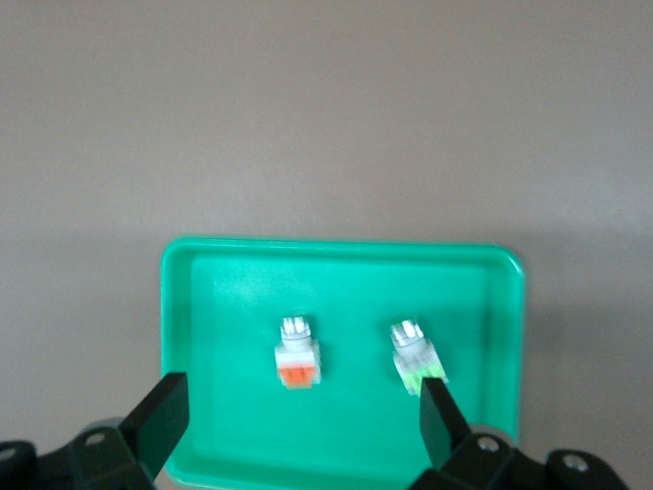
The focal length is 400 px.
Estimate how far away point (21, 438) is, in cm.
44.9
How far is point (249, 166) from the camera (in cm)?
39.1
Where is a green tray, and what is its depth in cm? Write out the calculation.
Location: (343, 434)
Opposite edges: (162, 362), (519, 371)
Size in the image = √((519 − 162)² + (371 − 362)²) = 357 px
Actual size ≈ 33.3 cm
Depth = focal length × actual size ÷ size in the image = 400 × 33.3 ÷ 357 = 37.3 cm
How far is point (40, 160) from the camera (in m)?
0.427
